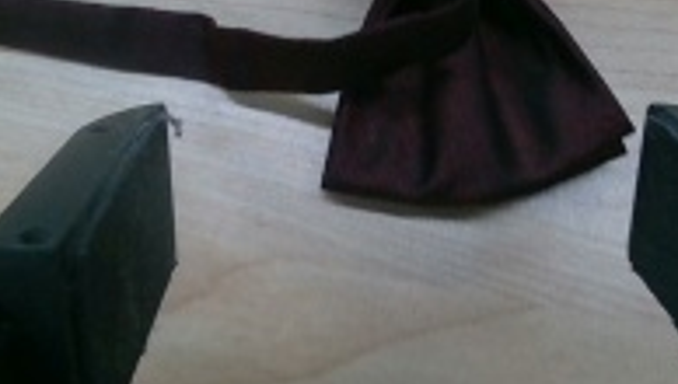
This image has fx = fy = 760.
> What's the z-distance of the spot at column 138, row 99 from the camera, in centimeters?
16.1 centimeters
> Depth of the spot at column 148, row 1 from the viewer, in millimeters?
164 millimeters
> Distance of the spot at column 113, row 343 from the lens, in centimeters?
8.0 centimeters
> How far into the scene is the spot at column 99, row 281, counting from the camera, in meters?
0.076 meters
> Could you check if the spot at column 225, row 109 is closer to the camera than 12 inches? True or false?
True
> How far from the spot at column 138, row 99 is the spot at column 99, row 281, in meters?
0.092 meters
